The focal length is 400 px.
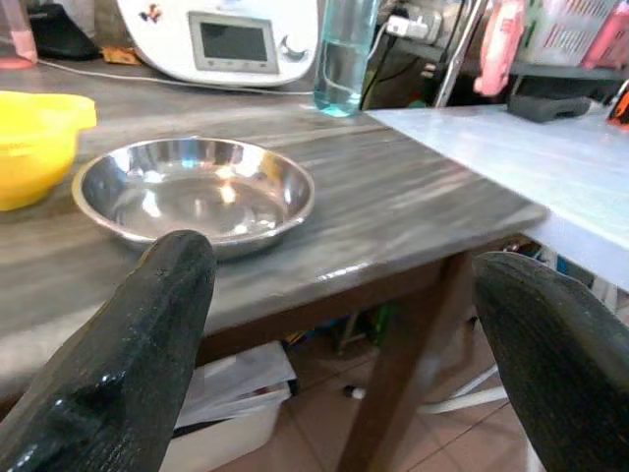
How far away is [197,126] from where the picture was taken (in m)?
0.45

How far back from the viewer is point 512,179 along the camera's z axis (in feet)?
1.53

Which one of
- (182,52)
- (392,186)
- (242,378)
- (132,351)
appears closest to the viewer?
(132,351)

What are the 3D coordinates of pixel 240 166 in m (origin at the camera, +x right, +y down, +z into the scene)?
(-0.064, -0.057, 0.332)

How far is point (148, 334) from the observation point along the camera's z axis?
63mm

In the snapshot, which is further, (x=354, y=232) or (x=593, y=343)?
(x=354, y=232)

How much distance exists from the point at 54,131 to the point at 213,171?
113 mm

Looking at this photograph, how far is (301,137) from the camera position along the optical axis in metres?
0.48

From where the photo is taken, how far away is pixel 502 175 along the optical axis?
47.3 centimetres

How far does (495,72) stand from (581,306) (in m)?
0.67

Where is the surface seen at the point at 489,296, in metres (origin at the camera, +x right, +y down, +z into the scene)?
(0.040, 0.014, 0.093)

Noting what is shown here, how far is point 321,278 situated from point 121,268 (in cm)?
12.2

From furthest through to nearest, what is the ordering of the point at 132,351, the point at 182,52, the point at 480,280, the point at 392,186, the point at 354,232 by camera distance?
the point at 182,52, the point at 392,186, the point at 354,232, the point at 480,280, the point at 132,351

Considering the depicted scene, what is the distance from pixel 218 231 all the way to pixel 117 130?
206 mm

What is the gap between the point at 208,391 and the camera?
667 millimetres

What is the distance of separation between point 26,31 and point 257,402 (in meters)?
0.65

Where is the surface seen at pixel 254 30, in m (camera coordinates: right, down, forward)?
(-0.094, -0.301, 0.583)

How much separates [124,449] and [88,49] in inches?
26.91

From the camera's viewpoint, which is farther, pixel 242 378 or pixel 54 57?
pixel 242 378

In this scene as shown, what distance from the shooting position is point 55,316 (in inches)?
7.99

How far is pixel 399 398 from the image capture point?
49.7 centimetres

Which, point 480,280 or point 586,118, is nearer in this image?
point 480,280

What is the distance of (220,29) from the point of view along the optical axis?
1.826 ft
